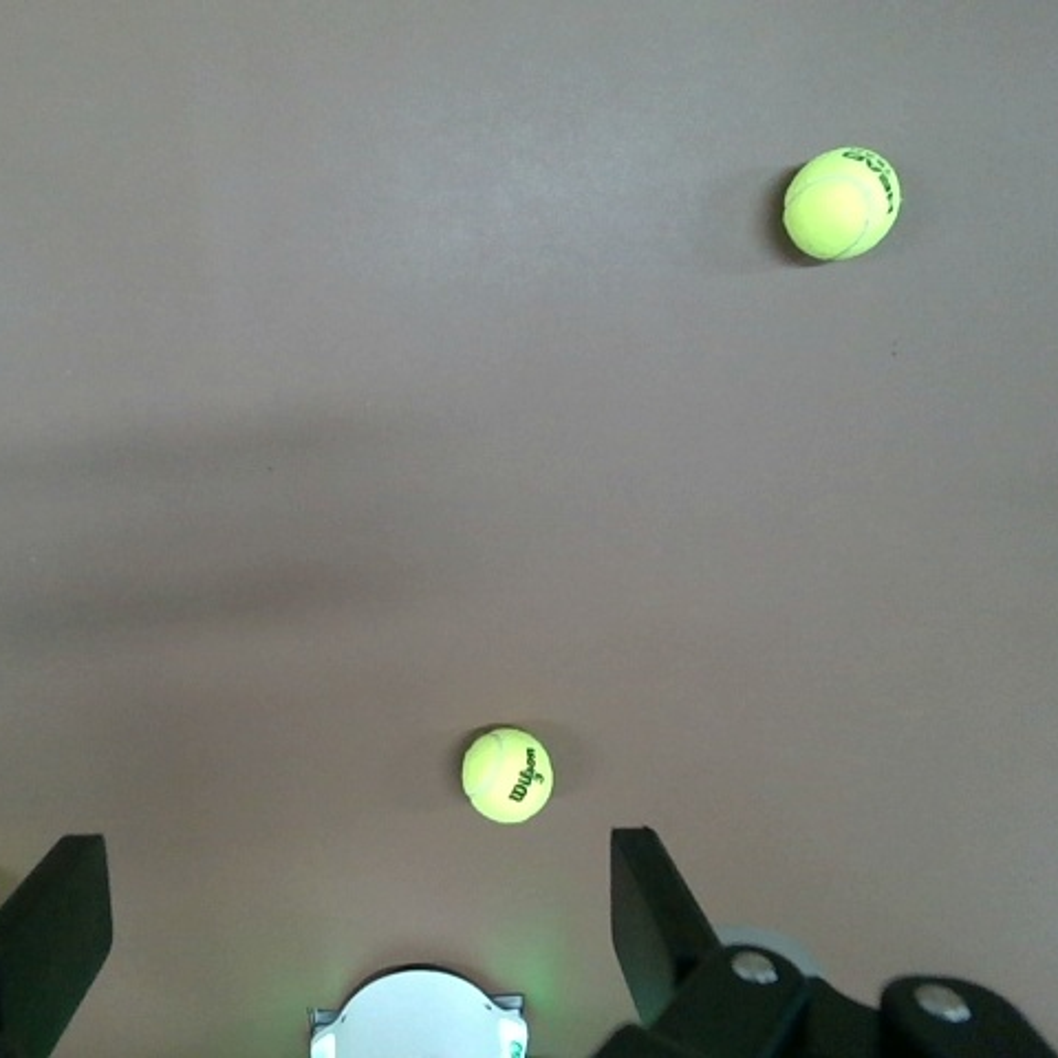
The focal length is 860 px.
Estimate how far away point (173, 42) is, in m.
0.53
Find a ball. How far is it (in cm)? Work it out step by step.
Location: (845, 197)
Endpoints: (805, 166), (878, 240)
Size in the image = √((878 − 805)² + (240 − 166)²) = 104 px
True size ≈ 6.4 cm
Distance from the camera = focal length × true size / size in the image = 860 × 6.4 / 104 = 52.9 cm
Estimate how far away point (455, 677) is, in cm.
66.0
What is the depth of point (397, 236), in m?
0.57
